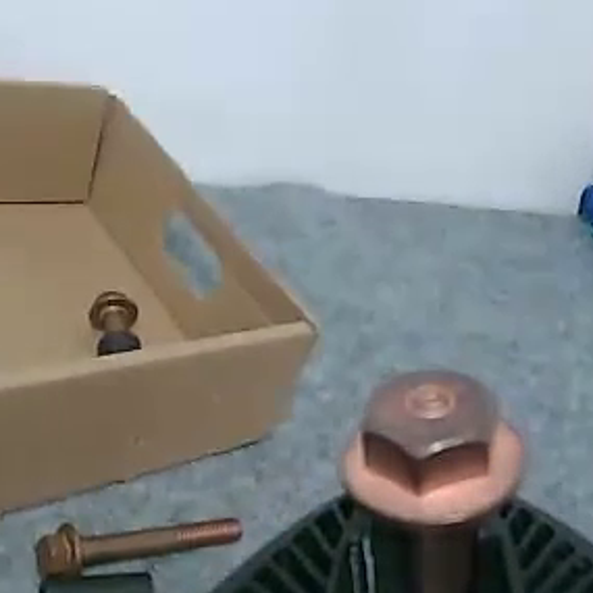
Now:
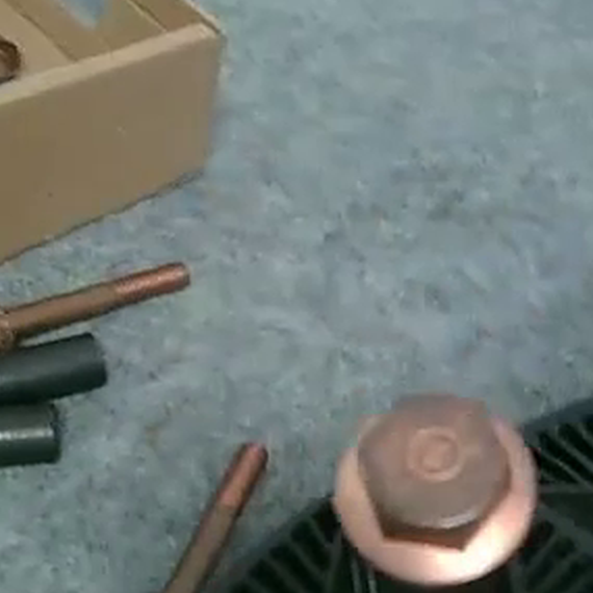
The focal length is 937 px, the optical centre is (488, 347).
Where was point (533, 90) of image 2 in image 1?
[565, 409]
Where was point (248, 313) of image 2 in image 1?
hidden
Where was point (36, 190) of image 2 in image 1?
[132, 436]
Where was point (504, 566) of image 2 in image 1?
on the gripper
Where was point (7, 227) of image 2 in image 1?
[97, 464]
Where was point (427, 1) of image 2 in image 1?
[484, 317]
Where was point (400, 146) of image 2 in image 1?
hidden
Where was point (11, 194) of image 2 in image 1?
[111, 437]
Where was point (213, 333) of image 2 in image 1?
hidden
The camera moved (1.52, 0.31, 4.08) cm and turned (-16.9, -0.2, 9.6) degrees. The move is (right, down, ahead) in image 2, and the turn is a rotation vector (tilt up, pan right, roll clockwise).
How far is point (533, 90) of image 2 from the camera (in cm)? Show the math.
In image 1: (565, 409)
Lens distortion: small
With the camera's turn undone = (565, 409) rotated by (16.9, 0.2, -9.6) degrees = (556, 115)
Parallax in y = 115 - 90 = 25 px
Pixels from centre = 115 - 347 = -232 px
Depth = (focal length * move down - pixels from centre * move ahead) / parallax = (937 * 0.31 - (-232) * 4.08) / 25 = (290.47 - (-946.56)) / 25 = 1237.03 / 25 = 49.5 cm
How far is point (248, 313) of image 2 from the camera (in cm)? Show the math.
In image 1: hidden, so can't triangulate
Depth by eye: about 34.3 cm
